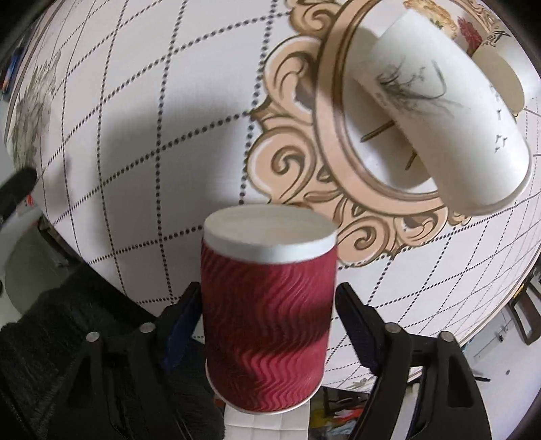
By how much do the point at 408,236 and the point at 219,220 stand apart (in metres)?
0.120

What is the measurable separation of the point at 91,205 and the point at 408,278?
0.254 meters

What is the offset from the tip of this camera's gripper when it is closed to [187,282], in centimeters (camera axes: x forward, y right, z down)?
(1.2, -6.0, 0.2)

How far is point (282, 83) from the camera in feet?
0.280

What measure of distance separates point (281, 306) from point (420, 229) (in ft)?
0.370

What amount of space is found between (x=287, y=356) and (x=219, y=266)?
1.86 inches

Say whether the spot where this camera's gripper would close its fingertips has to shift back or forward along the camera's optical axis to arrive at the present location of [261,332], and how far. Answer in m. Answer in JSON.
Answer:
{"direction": "back", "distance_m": 0.056}

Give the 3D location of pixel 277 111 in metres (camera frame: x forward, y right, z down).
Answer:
(0.092, 0.005, -0.059)

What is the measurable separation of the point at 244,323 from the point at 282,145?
0.276ft

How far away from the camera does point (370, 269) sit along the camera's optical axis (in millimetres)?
131

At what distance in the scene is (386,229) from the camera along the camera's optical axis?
0.118 m

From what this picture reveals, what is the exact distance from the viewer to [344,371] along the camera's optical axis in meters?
0.199

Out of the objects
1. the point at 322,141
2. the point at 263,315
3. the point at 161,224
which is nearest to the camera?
the point at 263,315

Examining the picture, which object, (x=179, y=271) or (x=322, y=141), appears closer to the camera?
(x=322, y=141)

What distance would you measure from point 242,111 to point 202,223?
2.65 inches

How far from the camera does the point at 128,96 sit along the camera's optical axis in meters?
0.085

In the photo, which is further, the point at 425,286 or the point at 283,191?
the point at 425,286

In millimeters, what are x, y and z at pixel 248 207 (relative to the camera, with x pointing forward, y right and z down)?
(109, -11, -12)

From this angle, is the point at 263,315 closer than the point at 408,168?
Yes

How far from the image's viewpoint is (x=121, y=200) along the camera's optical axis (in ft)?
0.377

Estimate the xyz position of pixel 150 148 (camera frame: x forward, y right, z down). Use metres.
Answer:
(0.101, -0.069, -0.047)

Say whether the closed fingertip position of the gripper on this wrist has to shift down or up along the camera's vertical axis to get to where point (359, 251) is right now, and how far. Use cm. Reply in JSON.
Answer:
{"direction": "up", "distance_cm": 2.2}

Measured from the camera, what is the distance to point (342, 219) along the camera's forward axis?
0.380 ft

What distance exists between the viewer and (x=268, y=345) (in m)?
0.074

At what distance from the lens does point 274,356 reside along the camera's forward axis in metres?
0.075

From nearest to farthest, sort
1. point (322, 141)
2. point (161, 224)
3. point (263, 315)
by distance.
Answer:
1. point (263, 315)
2. point (322, 141)
3. point (161, 224)

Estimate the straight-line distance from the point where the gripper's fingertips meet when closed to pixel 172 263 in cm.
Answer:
7.0
